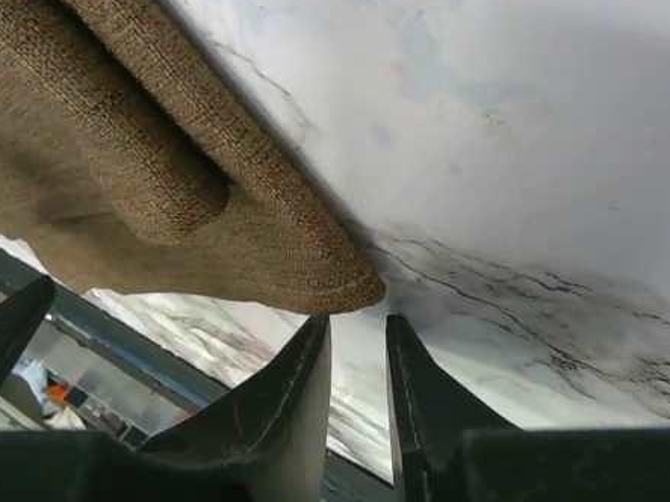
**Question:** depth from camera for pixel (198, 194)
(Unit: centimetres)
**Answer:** 12 cm

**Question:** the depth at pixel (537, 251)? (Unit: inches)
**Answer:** 4 in

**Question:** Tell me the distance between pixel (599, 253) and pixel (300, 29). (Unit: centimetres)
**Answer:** 6 cm

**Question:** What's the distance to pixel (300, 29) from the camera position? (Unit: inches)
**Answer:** 4 in

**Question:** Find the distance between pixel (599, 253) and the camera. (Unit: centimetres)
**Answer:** 9 cm

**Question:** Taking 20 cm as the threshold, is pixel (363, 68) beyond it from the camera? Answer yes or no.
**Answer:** no

